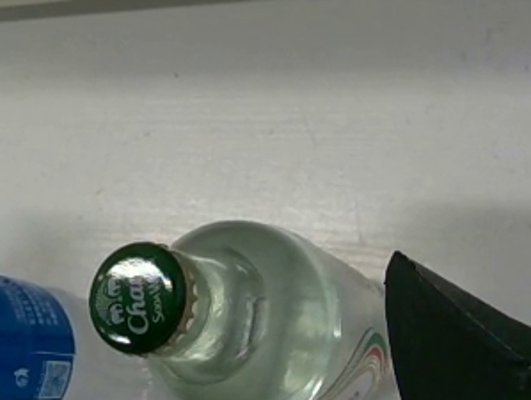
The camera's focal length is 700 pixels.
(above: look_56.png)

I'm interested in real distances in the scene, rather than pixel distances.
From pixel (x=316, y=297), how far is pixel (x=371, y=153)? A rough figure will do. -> 5 inches
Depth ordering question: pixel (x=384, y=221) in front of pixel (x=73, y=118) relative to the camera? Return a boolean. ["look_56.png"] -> True
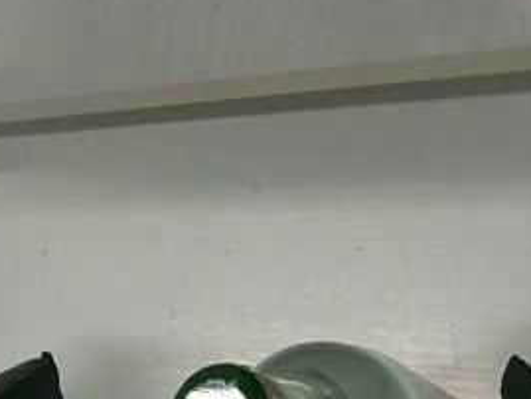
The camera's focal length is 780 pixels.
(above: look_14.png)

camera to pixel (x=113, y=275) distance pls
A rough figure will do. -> 17 inches
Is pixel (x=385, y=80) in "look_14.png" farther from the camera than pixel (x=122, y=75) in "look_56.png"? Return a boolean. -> False
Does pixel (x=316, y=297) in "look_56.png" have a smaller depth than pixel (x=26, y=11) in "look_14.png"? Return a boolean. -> True
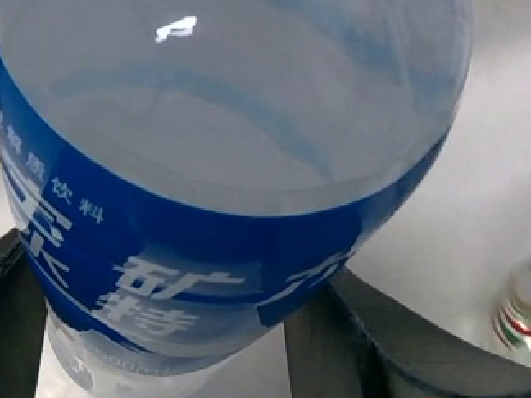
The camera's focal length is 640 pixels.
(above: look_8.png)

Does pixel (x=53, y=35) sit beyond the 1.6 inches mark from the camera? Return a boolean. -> True
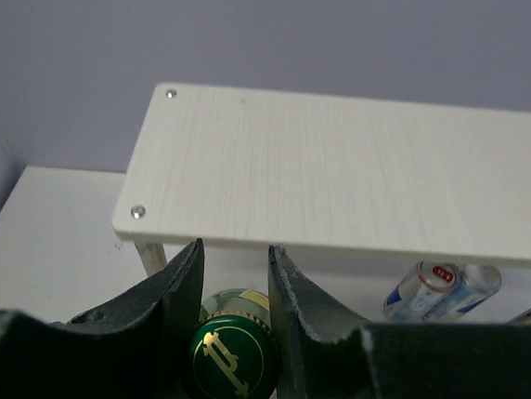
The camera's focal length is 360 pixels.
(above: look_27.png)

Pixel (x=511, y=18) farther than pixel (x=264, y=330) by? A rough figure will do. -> 16 inches
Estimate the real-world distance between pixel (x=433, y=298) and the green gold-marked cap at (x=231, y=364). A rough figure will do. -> 18 inches
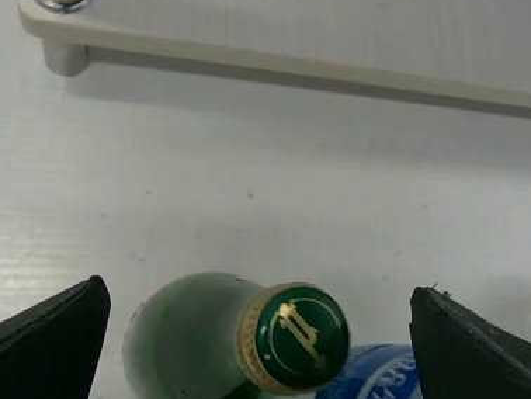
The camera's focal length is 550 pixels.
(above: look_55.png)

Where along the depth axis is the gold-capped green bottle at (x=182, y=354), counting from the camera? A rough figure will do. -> 7 inches
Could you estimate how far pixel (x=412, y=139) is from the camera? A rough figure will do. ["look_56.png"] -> 13 inches
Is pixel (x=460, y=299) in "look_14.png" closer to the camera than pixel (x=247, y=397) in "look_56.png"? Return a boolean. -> False
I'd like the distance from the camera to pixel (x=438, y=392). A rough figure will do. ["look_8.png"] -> 2 inches
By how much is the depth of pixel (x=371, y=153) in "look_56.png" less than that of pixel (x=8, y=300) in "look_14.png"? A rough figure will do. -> 5 inches
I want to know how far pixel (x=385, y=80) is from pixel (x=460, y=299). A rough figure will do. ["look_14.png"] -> 4 inches
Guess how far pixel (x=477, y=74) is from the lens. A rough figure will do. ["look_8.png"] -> 11 inches
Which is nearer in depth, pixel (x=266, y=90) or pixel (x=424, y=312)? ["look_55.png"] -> Pixel (x=424, y=312)
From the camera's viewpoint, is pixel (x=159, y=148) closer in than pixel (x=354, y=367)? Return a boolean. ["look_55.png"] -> False
